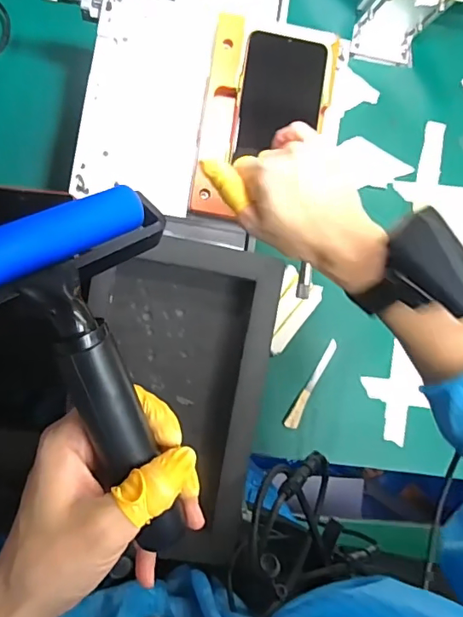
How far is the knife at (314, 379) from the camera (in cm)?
58.4
